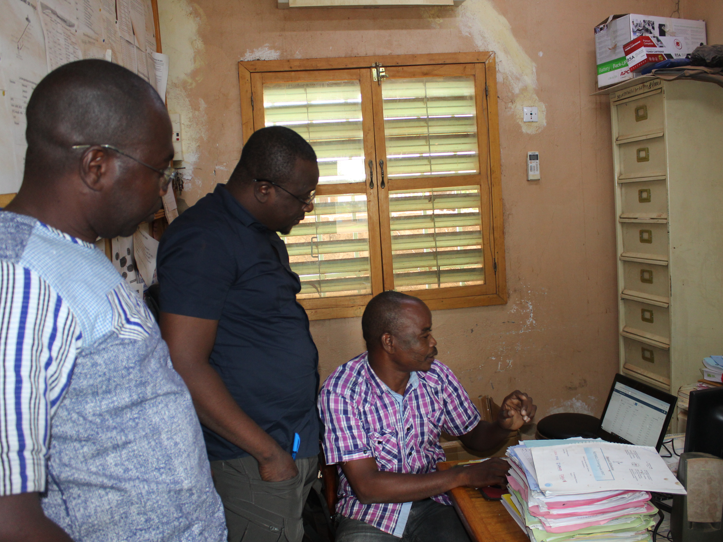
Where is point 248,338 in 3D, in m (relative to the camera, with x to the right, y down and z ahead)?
(-0.31, 0.18, 1.41)

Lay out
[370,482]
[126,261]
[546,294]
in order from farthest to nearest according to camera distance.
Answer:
[546,294] → [126,261] → [370,482]

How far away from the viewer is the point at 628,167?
2.98 metres

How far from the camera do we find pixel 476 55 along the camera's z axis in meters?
3.09

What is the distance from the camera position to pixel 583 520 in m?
1.19

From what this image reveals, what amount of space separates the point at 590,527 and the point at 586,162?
2.59 metres

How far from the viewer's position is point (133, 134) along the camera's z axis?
78 cm

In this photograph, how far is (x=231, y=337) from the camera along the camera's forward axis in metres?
1.39

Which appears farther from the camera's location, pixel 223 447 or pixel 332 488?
pixel 332 488

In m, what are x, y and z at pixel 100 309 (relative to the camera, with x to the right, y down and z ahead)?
(-0.35, 0.05, 0.70)

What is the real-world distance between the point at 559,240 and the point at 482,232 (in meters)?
0.51

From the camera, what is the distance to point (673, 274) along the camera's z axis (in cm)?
269

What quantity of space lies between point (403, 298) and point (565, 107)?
2.10 m

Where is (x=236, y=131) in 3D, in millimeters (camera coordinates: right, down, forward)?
(-725, -809, 3001)

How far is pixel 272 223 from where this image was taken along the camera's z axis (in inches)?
59.6

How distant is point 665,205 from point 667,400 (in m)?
1.51

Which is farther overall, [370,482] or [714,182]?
[714,182]

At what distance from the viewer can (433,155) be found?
10.3ft

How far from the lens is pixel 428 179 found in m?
3.11

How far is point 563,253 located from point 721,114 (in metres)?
1.10

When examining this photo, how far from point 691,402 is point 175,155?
271 cm

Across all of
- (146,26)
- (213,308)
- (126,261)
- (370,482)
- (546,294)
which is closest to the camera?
(213,308)

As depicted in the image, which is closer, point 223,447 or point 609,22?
point 223,447
